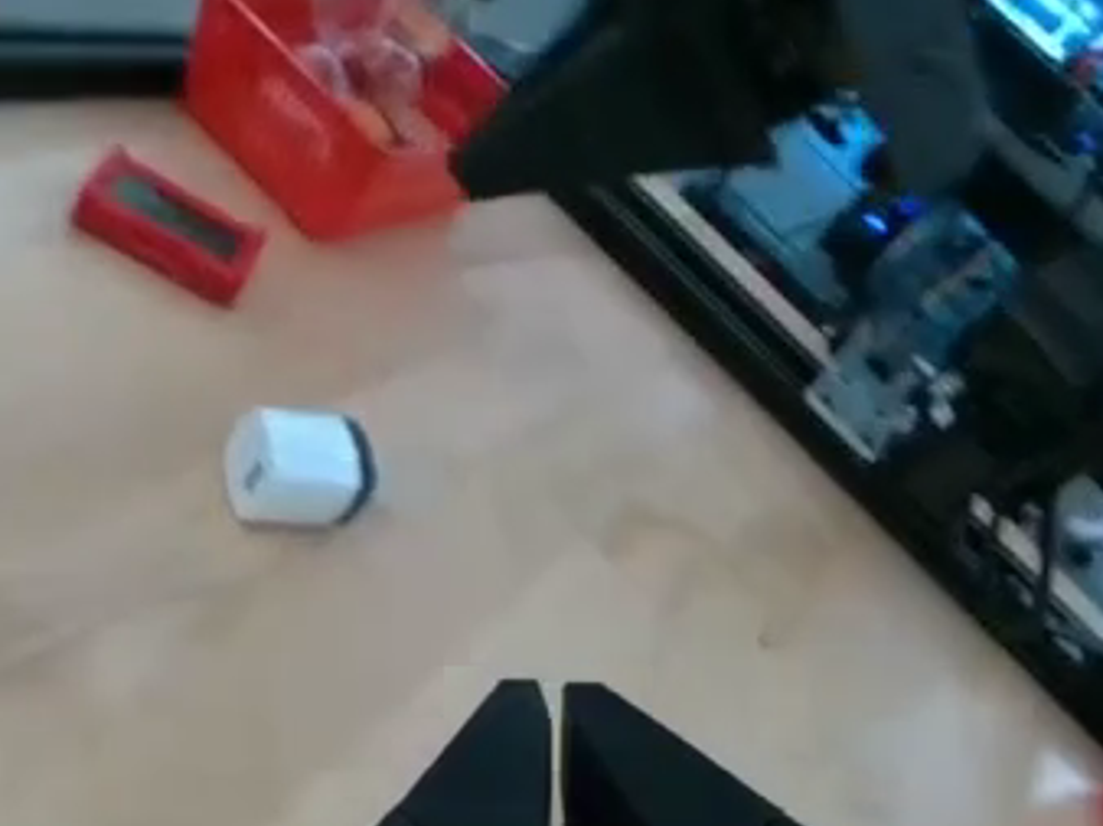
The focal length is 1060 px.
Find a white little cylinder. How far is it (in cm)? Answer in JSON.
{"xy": [301, 478], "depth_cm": 30.1}
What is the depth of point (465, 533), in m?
0.37
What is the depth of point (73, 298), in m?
0.33
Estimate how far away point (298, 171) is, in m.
0.42
